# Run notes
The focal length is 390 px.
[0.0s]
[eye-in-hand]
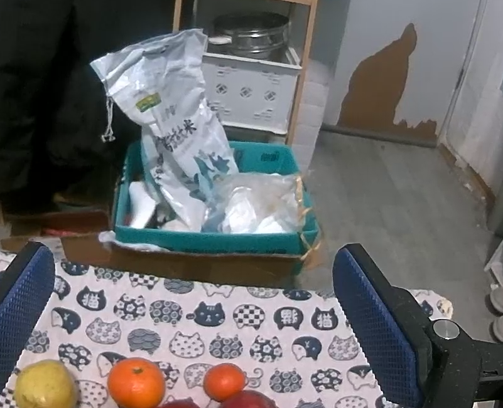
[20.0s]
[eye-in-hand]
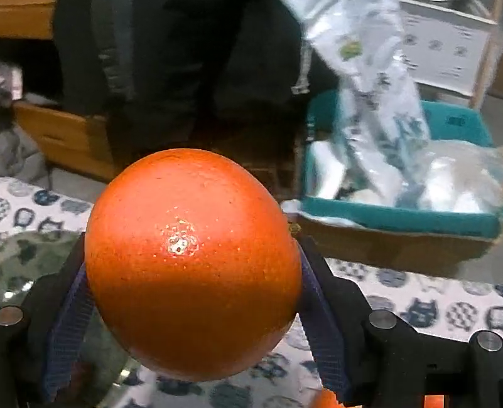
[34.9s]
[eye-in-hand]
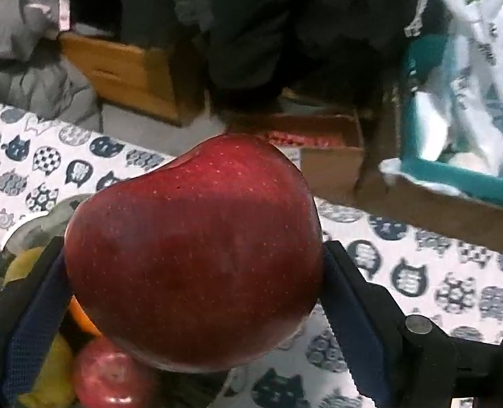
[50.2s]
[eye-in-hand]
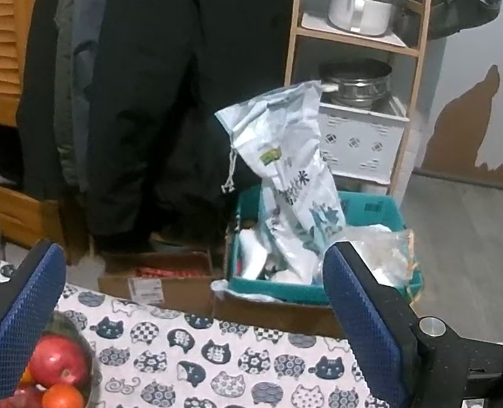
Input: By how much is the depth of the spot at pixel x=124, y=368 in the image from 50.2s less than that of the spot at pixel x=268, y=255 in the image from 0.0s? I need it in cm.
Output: 23.6 cm.
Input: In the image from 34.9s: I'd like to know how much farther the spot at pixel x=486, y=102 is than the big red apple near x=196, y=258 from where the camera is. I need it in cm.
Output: 36.2 cm.
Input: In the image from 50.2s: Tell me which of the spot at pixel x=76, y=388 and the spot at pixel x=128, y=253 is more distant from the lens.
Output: The spot at pixel x=128, y=253.
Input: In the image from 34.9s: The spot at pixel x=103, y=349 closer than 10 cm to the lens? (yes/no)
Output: No.
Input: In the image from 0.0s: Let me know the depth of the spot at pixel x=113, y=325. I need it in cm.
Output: 44.6 cm.
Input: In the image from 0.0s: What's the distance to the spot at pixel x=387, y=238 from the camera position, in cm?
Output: 129.1 cm.
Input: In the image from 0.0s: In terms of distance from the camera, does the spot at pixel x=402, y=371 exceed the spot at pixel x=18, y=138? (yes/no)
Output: No.
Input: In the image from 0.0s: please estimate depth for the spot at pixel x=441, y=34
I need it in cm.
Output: 151.4 cm.
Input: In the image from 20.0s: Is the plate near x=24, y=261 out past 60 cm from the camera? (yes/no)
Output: No.
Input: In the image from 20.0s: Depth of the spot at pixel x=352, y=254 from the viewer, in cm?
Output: 59.9 cm.
